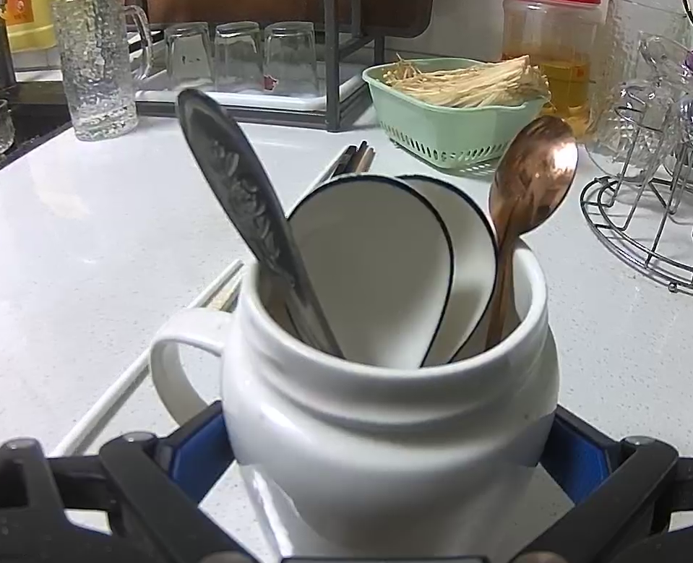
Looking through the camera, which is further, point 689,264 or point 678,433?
point 689,264

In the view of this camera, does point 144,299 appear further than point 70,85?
No

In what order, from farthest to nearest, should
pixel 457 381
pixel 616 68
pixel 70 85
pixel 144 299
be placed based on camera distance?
pixel 70 85
pixel 616 68
pixel 144 299
pixel 457 381

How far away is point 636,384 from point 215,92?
1.596 feet

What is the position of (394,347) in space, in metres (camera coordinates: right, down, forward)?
(0.011, 0.015, 0.123)

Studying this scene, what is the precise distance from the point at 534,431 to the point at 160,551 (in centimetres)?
7.2

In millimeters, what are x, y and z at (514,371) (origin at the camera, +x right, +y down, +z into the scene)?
(30, 16, 91)

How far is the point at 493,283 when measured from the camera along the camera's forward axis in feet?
0.380

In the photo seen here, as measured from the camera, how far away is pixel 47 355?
0.876 ft

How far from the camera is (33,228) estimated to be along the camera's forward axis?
14.86 inches

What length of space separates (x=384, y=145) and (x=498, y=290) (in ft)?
1.256

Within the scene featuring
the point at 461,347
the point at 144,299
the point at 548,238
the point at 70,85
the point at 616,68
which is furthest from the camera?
the point at 70,85

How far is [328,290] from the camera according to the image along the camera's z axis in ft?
0.398

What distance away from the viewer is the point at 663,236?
35.1 centimetres

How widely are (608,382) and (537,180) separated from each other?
180 millimetres

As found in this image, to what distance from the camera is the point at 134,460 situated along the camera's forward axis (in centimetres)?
8.0

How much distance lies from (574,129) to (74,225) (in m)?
0.462

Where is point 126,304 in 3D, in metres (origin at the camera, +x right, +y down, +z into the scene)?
(-0.132, 0.014, 0.303)

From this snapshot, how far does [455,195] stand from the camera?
0.116 m

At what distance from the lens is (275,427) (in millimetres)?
93

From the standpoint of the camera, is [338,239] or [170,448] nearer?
[170,448]

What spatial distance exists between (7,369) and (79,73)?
35.5 centimetres

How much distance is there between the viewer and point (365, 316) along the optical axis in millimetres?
123
